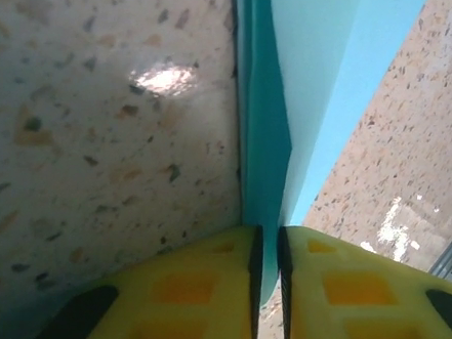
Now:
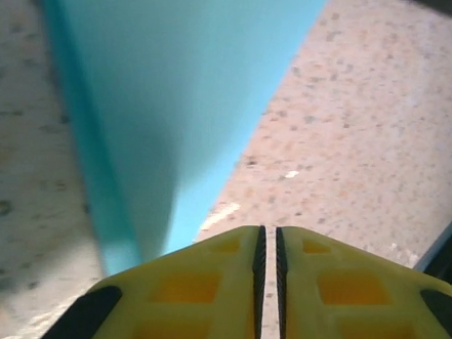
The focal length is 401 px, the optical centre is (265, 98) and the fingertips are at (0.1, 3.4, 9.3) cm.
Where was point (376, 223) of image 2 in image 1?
[446, 185]
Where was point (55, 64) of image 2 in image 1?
[235, 6]
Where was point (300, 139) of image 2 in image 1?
[411, 98]
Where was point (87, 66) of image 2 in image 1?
[261, 10]
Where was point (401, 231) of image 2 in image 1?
out of view
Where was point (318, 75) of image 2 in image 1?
[436, 28]
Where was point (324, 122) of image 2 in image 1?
[431, 80]
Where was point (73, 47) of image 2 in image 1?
out of view
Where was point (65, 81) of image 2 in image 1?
[240, 28]
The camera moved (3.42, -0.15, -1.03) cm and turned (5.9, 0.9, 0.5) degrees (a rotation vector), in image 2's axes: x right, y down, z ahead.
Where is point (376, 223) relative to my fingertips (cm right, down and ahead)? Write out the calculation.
In image 1: (446, 185)
Lens distortion: small
With the camera's turn undone = (446, 185) rotated by (-5.9, -0.9, -0.5) degrees = (444, 227)
Disparity in x = 444 - 376 = 68 px
Pixels from centre = 444 - 265 = 179 px
Depth = (focal length × move right - pixels from centre × move ahead) / disparity = (401 × 3.42 - 179 × (-1.03)) / 68 = (1371.42 - (-184.37)) / 68 = 1555.79 / 68 = 22.9 cm
Right of the camera = (x - centre x) × depth / focal length = (376 - 265) × 22.9 / 401 = 6.3 cm
Down from the camera = (y - centre y) × depth / focal length = (223 - 98) × 22.9 / 401 = 7.1 cm
From the fingertips = (right, down, depth) - fingertips = (6.3, 7.1, 22.9) - (0.1, 3.4, 9.3) = (6.2, 3.7, 13.6) cm
Between the fingers? no
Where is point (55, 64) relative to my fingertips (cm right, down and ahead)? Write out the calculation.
In image 1: (235, 6)
Lens distortion: small
With the camera's turn undone = (235, 6) rotated by (-5.9, -0.9, -0.5) degrees = (229, 49)
Disparity in x = 229 - 55 = 174 px
Pixels from centre = 229 - 265 = -36 px
Depth = (focal length × move right - pixels from centre × move ahead) / disparity = (401 × 3.42 - (-36) × (-1.03)) / 174 = (1371.42 - 37.08) / 174 = 1334.34 / 174 = 7.7 cm
Right of the camera = (x - centre x) × depth / focal length = (55 - 265) × 7.7 / 401 = -4.0 cm
Down from the camera = (y - centre y) × depth / focal length = (64 - 98) × 7.7 / 401 = -0.7 cm
From the fingertips = (right, down, depth) - fingertips = (-4.0, -0.7, 7.7) - (0.1, 3.4, 9.3) = (-4.1, -4.1, -1.6) cm
Between the fingers? no
